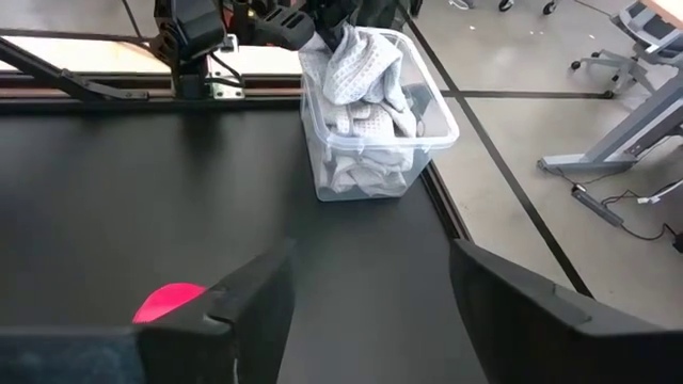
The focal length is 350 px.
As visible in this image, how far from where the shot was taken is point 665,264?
5.932ft

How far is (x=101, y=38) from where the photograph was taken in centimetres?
61.0

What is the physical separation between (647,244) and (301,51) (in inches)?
89.76

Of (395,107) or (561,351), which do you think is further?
(395,107)

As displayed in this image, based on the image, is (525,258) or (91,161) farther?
(525,258)

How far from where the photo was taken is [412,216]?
1.783ft

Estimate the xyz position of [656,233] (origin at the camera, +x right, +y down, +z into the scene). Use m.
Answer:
(1.774, 0.216, 1.931)

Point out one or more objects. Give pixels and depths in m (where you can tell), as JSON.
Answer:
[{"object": "basket", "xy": [427, 132]}, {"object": "grey towel", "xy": [363, 58], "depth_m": 0.401}]

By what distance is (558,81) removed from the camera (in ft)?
8.948

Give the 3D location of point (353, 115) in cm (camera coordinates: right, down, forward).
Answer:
(1.4, -10.1, 44.3)

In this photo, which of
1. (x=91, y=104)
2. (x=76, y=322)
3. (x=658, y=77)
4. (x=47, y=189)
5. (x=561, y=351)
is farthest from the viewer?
(x=658, y=77)

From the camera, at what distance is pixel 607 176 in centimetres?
213.7

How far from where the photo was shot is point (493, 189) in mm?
1861

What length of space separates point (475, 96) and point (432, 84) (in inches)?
81.85

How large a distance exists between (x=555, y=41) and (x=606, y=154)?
5.443 feet

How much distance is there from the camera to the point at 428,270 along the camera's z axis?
0.493 metres

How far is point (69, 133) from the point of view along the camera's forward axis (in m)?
0.495

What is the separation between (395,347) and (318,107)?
0.307 meters
